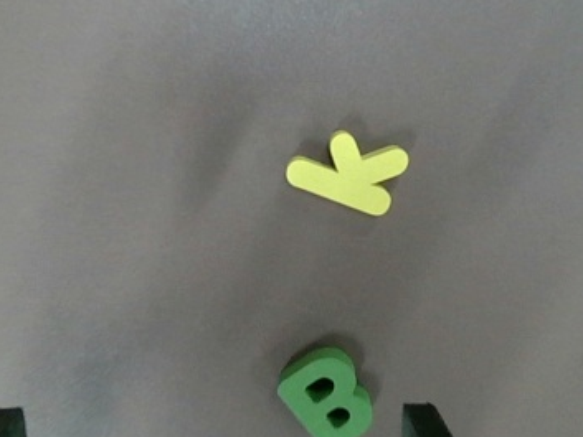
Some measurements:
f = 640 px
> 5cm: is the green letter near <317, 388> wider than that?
No
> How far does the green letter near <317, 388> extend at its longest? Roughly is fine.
3cm
